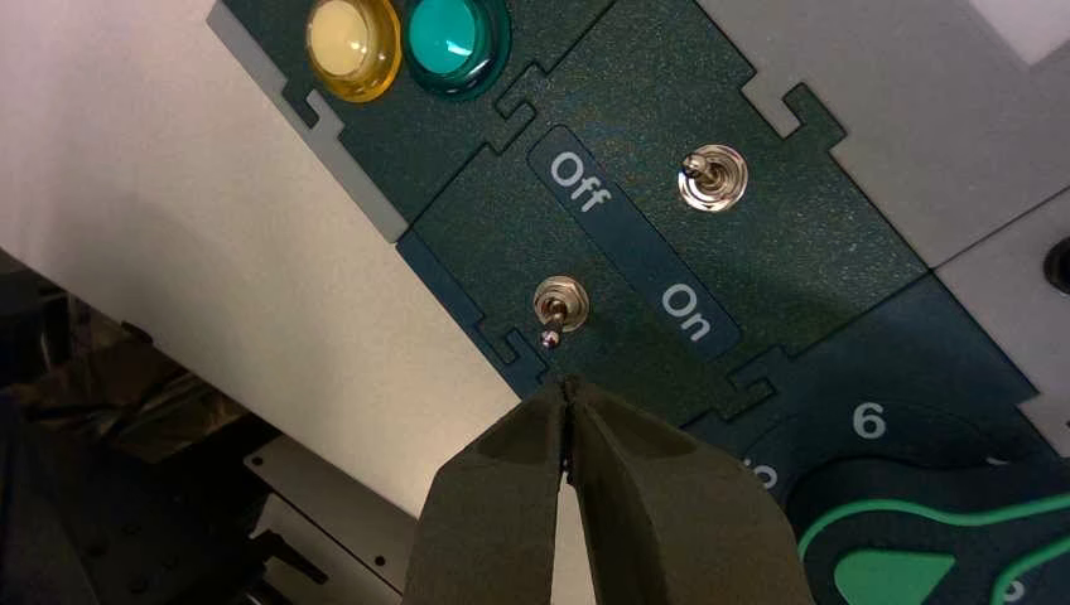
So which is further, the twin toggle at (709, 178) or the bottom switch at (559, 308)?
the bottom switch
